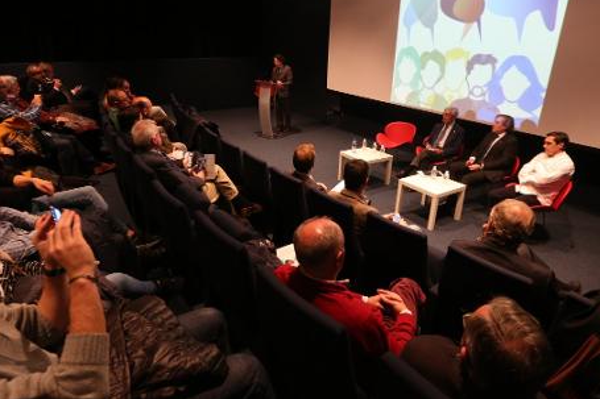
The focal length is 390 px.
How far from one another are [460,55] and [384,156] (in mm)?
1702

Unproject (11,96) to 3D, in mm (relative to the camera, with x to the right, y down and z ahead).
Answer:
(-3220, -1149, 4136)

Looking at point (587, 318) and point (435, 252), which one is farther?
point (435, 252)

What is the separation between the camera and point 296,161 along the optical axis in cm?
320

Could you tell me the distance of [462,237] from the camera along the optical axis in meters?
4.11

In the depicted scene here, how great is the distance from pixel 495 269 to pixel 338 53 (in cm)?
616

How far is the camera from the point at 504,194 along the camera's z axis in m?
4.27

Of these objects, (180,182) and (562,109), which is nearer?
(180,182)

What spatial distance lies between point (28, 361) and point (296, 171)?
239cm

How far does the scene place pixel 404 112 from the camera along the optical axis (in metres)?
6.98

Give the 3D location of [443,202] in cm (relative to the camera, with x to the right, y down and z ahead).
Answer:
(168, 2, 465)

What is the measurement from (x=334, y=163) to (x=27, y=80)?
4680mm

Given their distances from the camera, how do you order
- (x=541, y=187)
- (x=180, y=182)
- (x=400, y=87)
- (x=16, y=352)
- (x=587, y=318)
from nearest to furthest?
(x=16, y=352), (x=587, y=318), (x=180, y=182), (x=541, y=187), (x=400, y=87)

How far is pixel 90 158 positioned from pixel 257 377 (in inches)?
165

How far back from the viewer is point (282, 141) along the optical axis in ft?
23.6

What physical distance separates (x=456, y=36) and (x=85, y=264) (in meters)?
5.38

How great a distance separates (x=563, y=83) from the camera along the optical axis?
14.1ft

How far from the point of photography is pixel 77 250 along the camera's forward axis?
1132mm

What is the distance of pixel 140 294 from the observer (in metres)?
2.19

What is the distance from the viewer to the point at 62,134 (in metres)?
4.70

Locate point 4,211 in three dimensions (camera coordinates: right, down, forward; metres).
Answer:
(-1.74, 0.07, 2.23)

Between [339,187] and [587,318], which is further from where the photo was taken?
[339,187]

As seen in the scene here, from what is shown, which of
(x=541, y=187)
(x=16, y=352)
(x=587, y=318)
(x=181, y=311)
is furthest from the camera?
(x=541, y=187)
